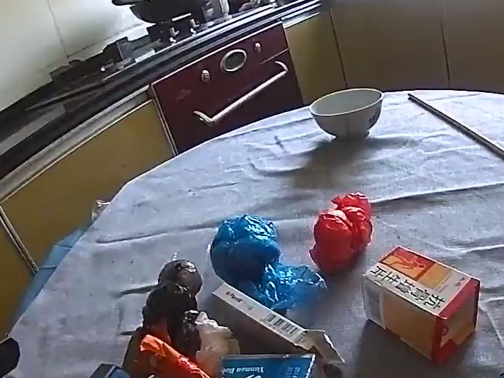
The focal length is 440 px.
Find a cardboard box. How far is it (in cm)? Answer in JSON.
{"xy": [418, 298], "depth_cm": 30.8}
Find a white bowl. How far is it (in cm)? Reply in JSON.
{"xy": [356, 115], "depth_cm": 62.6}
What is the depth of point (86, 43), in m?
1.25
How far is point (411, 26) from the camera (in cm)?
145.3
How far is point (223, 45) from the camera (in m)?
1.06
